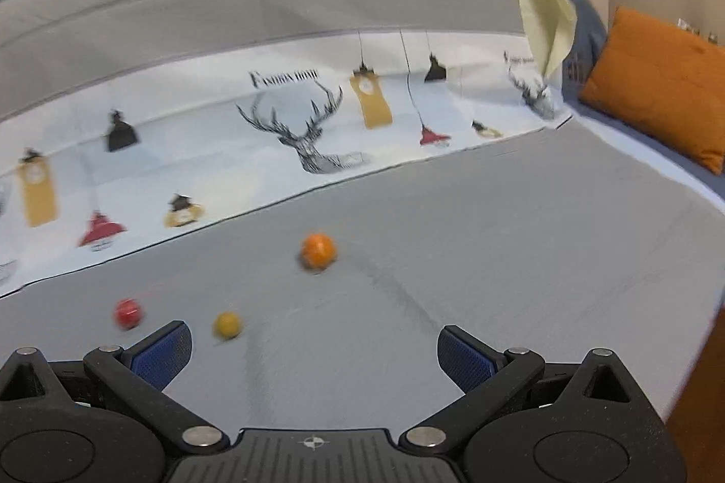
Prompt: I want to know how far the orange fruit at (319, 252) is from the camera. Give it in millimetres.
Response: 421

Prompt: Is the breadth of the orange fruit at (319, 252) smaller than 70 millimeters? (yes/no)
Response: yes

